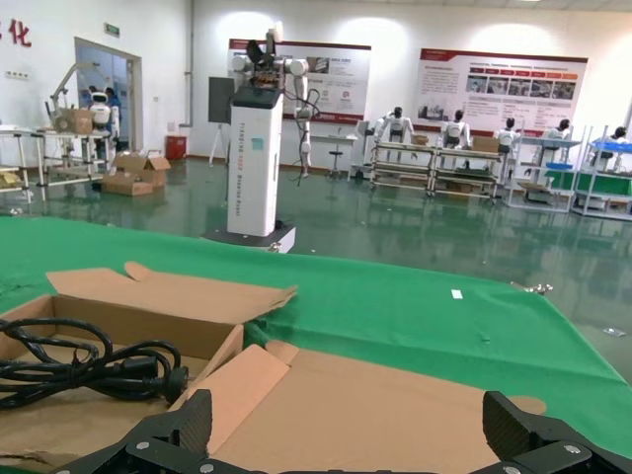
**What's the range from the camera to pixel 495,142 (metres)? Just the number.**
5.39

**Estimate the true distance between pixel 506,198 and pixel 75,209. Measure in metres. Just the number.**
5.43

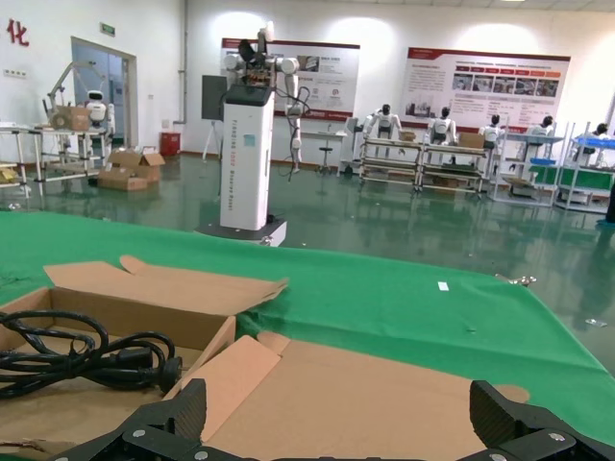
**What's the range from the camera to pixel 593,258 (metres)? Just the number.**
3.45

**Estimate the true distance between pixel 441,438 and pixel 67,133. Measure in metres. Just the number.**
5.21

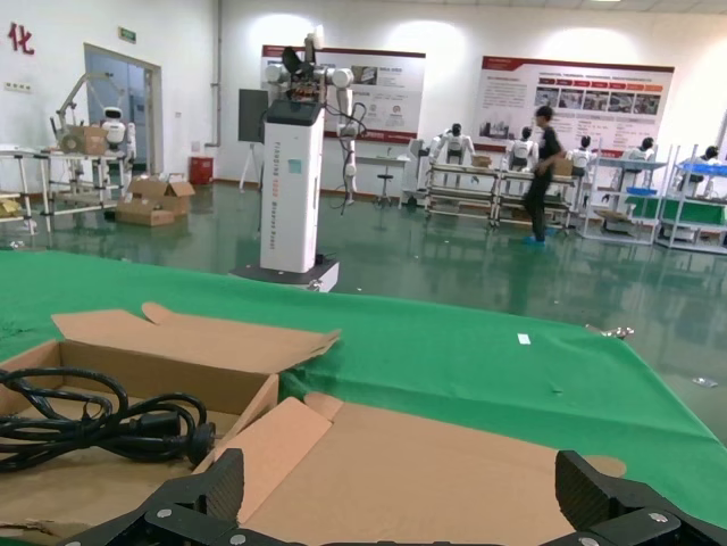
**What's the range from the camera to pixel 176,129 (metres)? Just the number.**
6.25

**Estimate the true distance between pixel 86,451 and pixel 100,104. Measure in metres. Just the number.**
5.84

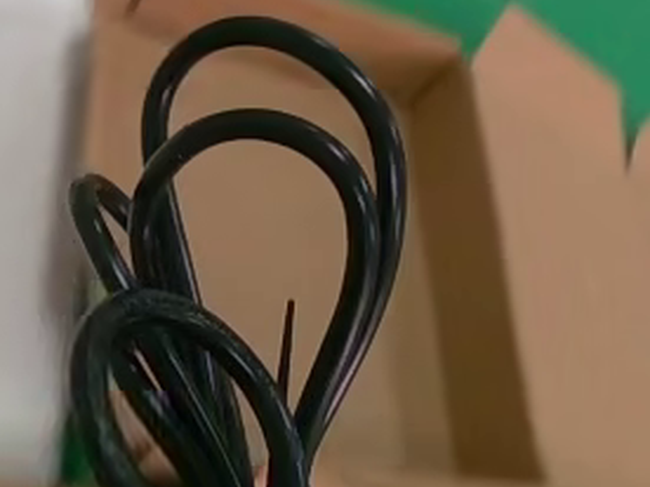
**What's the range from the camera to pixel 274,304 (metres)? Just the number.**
0.43

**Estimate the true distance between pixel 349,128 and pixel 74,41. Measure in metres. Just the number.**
0.16

